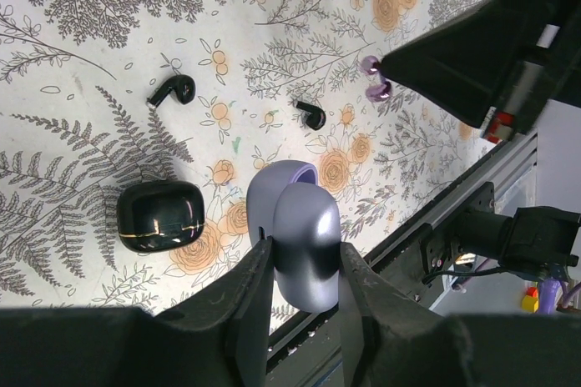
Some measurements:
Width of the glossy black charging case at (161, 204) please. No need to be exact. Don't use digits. Five centimetres
